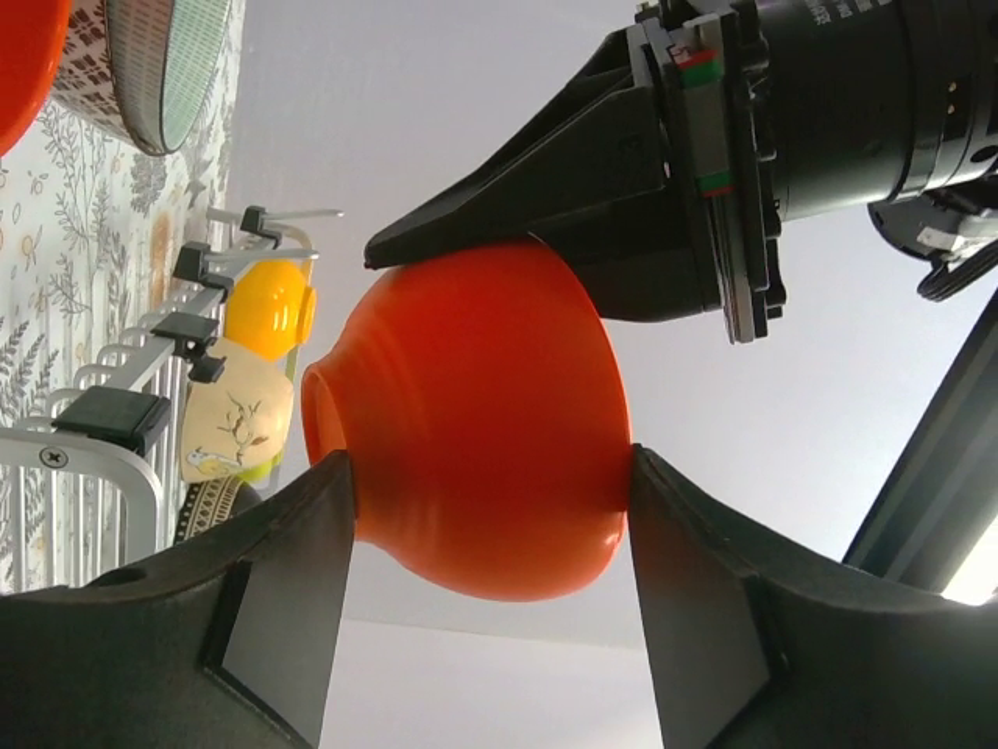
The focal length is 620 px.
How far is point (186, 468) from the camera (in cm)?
43.5
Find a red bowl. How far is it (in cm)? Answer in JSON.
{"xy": [470, 390], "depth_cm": 13.0}
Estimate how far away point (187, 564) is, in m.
0.077
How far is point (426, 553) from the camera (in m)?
0.137
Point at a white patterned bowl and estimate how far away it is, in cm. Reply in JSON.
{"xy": [141, 58], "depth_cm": 18.5}
